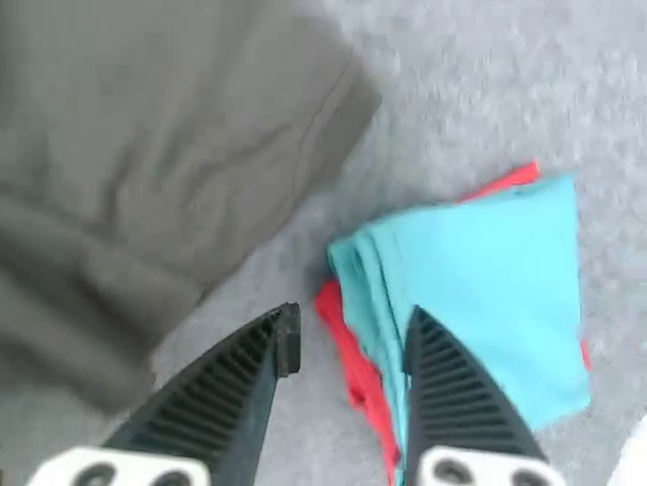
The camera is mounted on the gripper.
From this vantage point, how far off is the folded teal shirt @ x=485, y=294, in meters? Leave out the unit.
0.261

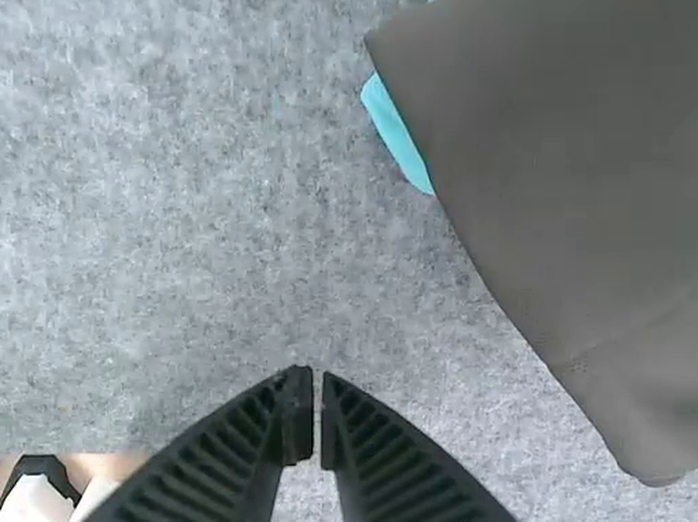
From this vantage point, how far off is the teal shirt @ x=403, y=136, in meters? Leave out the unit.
0.180

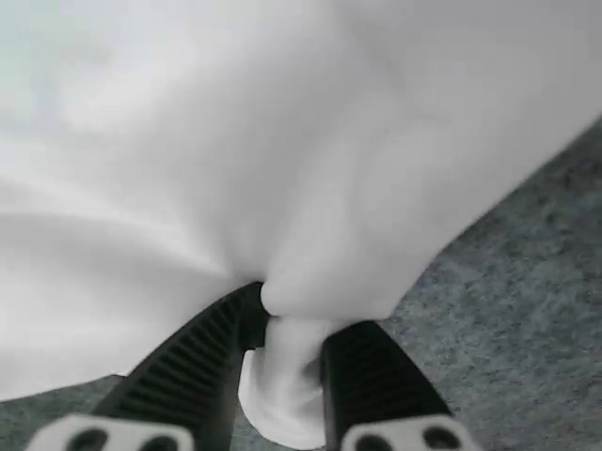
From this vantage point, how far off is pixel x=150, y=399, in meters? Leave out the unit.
0.104

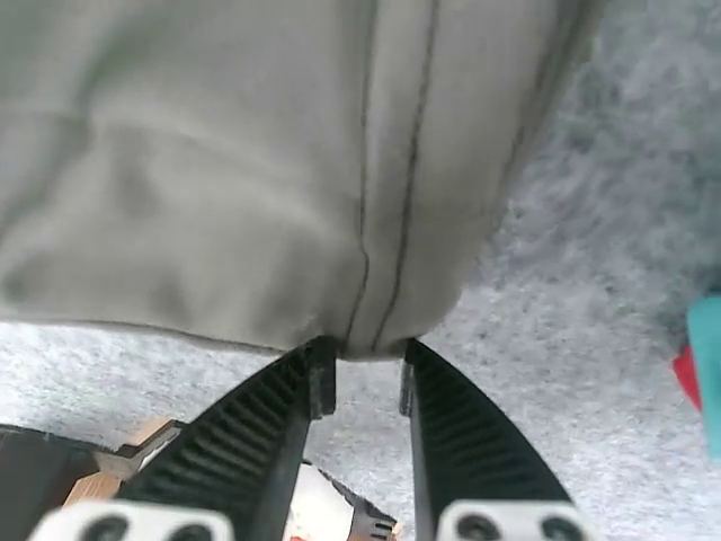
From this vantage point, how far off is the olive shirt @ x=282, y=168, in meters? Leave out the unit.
0.115

